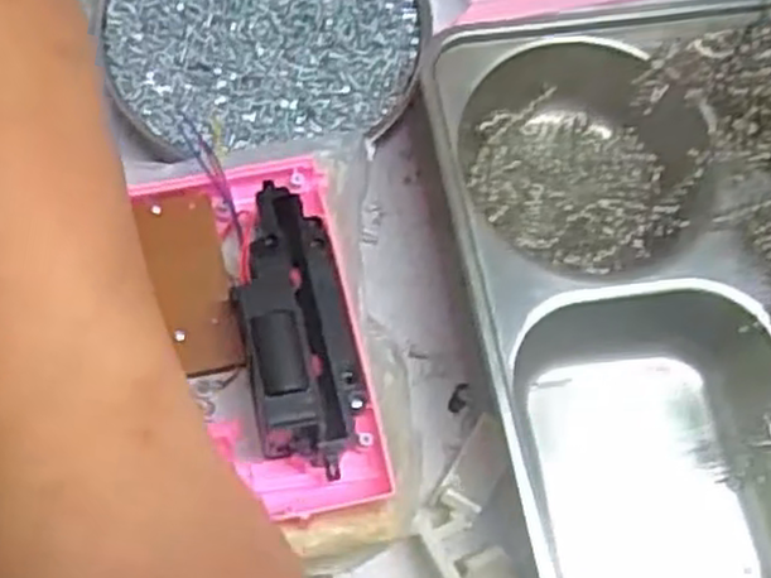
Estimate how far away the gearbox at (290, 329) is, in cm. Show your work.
Endpoints: (268, 181), (328, 477)
True size ≈ 10.3 cm
Size in pixels = √((328 - 268)² + (477 - 181)²) = 302 px
Focal length ≈ 940 px
Distance from the camera = focal length · true size / size in pixels = 940 · 10.3 / 302 = 32.1 cm
